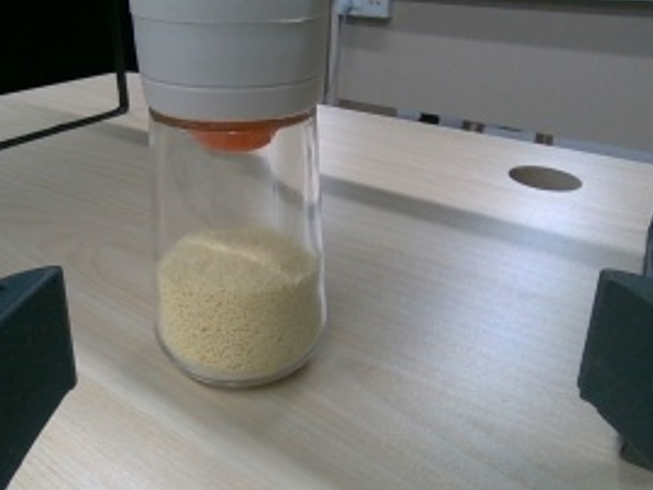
### depth from camera for the spot at pixel (140, 245)
1. 0.287 m
2. 0.142 m
3. 0.070 m
4. 0.035 m
1.

### Which has the larger distance to the camera, the spot at pixel (164, 342) or the spot at pixel (651, 47)?
1. the spot at pixel (164, 342)
2. the spot at pixel (651, 47)
2.

### What distance separates the spot at pixel (585, 237) from the spot at pixel (213, 220)?
1. 0.253 m
2. 0.550 m
3. 0.053 m
4. 0.116 m
1.

### Camera distance of the spot at pixel (629, 135)?
1. 1.421 m
2. 0.742 m
1.

